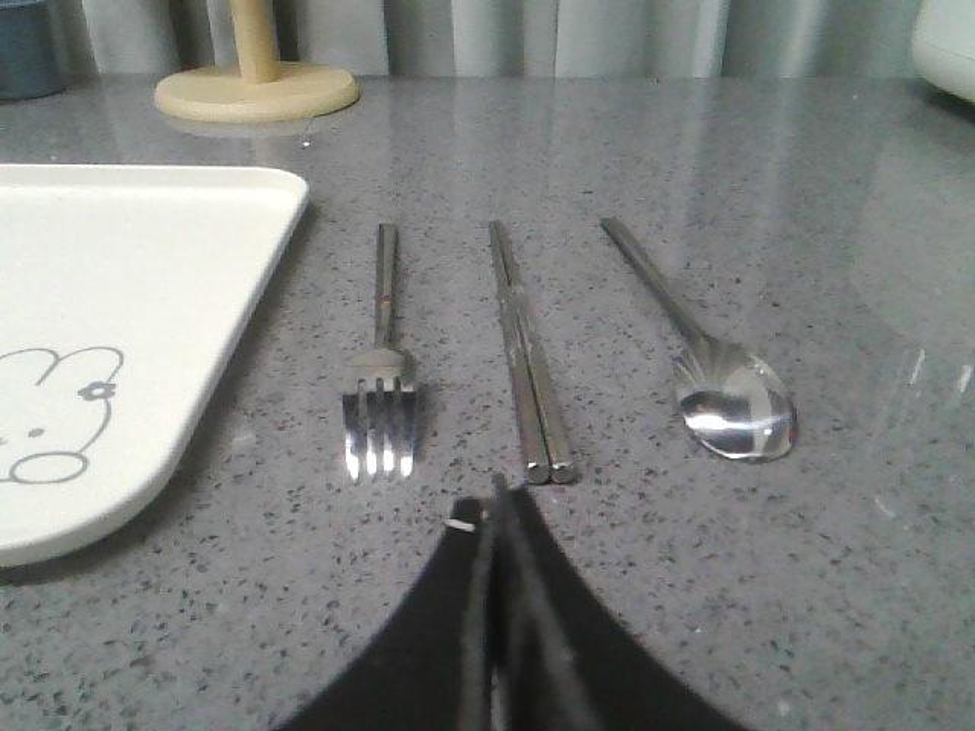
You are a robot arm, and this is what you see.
Is the tray at (137,267) less than 0.21 meters from the gripper's fingertips? Yes or no?
No.

